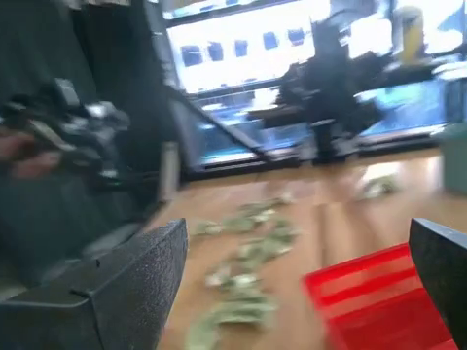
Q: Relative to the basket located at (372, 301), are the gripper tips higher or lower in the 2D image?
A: Higher
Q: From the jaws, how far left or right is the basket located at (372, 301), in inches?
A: right by 3
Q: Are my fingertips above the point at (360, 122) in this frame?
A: No
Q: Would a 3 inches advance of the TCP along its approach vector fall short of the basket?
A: Yes
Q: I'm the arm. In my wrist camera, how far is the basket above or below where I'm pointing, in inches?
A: down by 7
